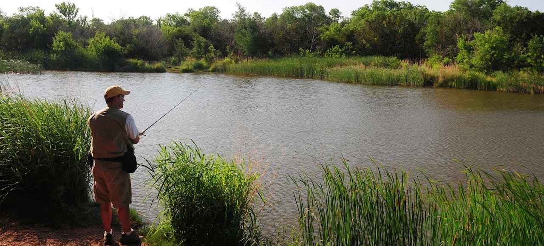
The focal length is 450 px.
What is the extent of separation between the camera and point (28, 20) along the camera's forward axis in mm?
44094

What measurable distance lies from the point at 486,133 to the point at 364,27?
3158 cm

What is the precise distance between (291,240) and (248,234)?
508mm

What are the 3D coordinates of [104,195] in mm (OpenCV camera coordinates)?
(-1651, 711, 4453)

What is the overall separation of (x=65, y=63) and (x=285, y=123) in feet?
94.9

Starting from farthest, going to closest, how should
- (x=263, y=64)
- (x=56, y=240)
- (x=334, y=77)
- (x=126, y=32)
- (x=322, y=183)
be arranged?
(x=126, y=32) > (x=263, y=64) > (x=334, y=77) > (x=322, y=183) > (x=56, y=240)

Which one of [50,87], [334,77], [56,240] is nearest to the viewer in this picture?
[56,240]

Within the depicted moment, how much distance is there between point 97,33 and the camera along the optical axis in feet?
134

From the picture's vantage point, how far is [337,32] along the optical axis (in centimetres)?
4391

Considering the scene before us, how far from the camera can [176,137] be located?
35.5 feet

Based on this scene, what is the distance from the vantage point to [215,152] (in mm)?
9352

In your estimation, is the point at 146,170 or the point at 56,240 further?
the point at 146,170

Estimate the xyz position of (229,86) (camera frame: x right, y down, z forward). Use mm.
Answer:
(-2297, -1943, 24328)

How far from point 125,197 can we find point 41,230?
3.41 feet

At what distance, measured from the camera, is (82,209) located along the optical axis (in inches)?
211

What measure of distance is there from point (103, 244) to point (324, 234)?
2198mm

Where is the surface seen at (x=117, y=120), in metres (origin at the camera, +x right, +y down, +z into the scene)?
(-1.45, -0.02, 4.25)

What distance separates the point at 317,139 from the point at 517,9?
96.0 ft

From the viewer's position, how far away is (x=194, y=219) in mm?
4617

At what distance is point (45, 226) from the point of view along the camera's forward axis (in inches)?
189

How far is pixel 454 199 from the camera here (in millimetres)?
4383

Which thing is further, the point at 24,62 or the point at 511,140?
the point at 24,62

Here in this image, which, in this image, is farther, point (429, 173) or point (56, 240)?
point (429, 173)
